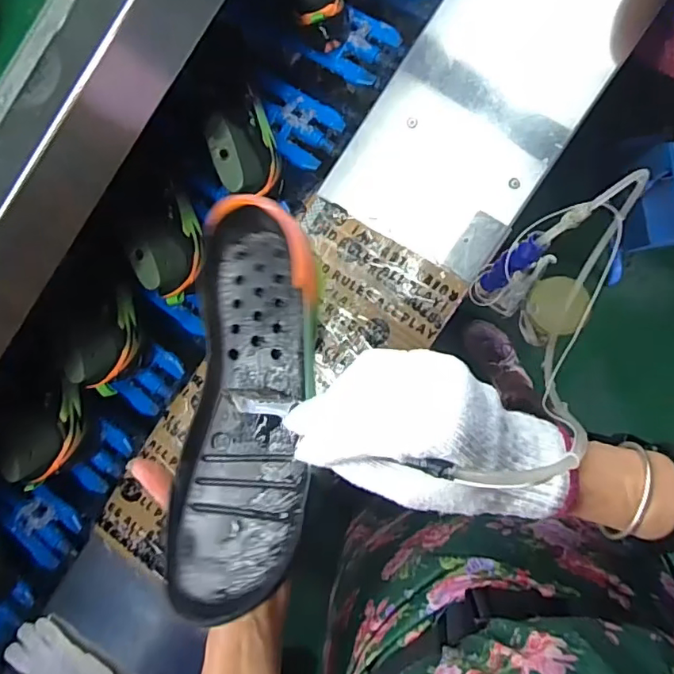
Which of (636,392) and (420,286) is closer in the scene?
(420,286)

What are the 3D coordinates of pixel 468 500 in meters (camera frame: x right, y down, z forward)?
(0.072, 0.089, 0.299)

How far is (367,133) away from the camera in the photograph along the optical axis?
67.4cm

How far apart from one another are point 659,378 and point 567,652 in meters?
1.27

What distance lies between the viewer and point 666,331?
1.30 m

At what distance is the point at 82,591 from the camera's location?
80.1 centimetres

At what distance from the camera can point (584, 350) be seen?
1.33m

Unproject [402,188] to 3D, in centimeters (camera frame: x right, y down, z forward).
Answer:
(8.6, -19.6, 67.8)

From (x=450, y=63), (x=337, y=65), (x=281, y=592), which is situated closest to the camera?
(x=281, y=592)

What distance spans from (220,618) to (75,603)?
583mm

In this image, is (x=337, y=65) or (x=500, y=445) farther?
(x=337, y=65)

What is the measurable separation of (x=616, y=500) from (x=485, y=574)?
5.77 inches

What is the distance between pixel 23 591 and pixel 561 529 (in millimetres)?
796

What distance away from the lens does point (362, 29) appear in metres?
0.70

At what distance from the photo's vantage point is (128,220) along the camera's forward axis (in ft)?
2.13

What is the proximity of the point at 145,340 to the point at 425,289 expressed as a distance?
403mm

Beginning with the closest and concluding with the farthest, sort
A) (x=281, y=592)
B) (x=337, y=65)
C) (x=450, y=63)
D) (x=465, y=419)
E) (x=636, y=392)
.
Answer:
(x=465, y=419), (x=281, y=592), (x=450, y=63), (x=337, y=65), (x=636, y=392)

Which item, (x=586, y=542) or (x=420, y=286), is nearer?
(x=586, y=542)

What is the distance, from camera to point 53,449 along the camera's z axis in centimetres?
72.0

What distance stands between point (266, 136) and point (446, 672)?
0.59 metres

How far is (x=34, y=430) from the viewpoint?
2.330 feet

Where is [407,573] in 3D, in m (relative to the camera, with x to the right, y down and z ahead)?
(0.061, 0.198, 0.467)

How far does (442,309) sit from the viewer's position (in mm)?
667
